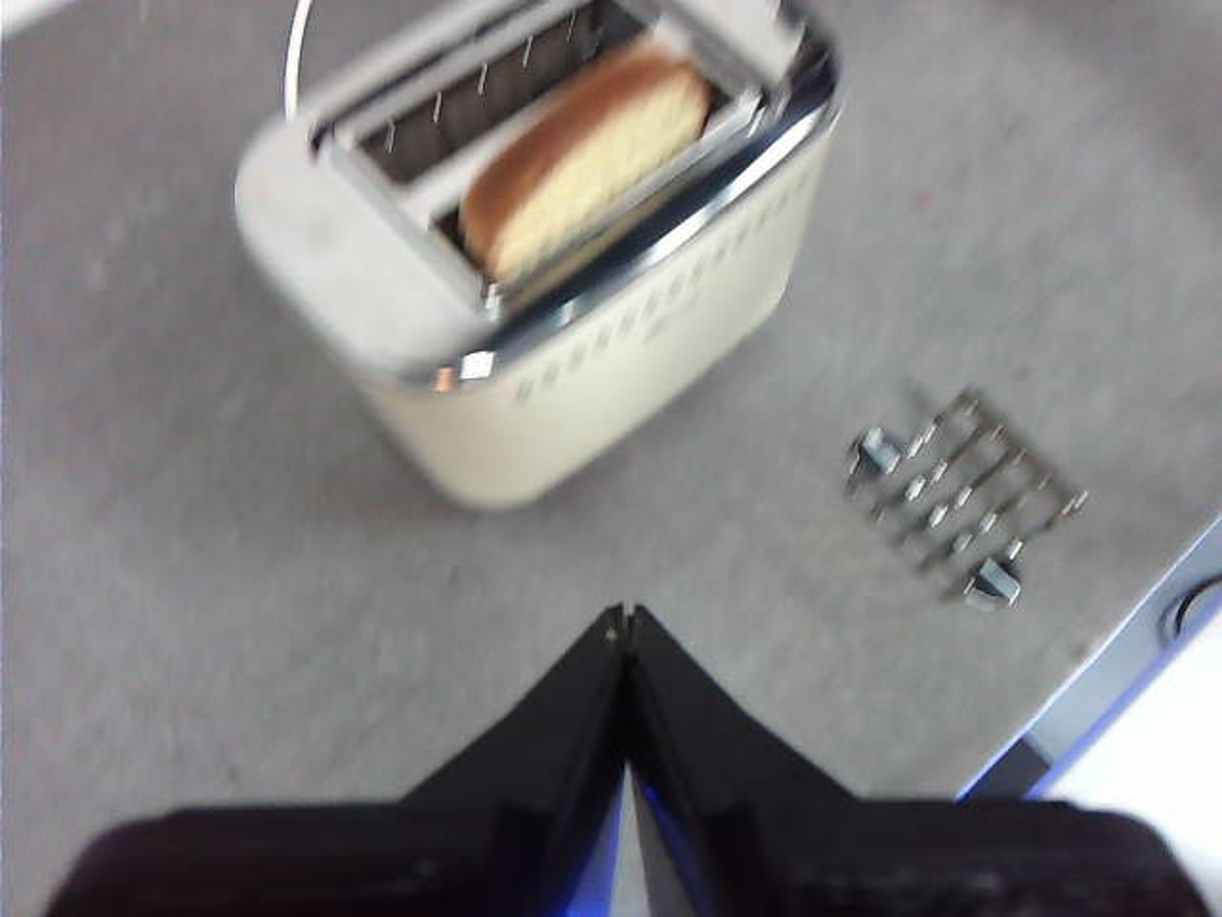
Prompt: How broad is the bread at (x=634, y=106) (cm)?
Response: Best guess: 4.1 centimeters.

